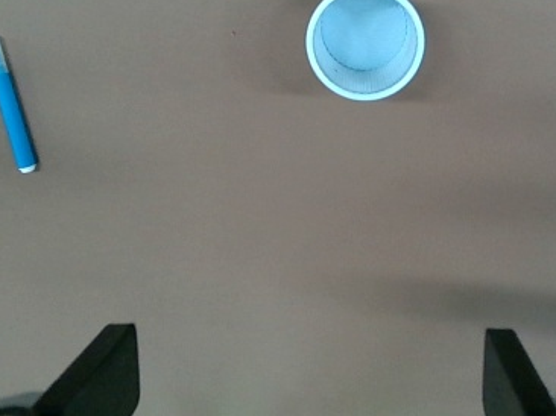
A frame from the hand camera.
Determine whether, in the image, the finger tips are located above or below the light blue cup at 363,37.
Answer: below
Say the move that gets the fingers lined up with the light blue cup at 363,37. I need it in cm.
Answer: right: 2.1 cm and up: 9.7 cm
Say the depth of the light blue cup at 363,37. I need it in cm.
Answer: 53.8 cm
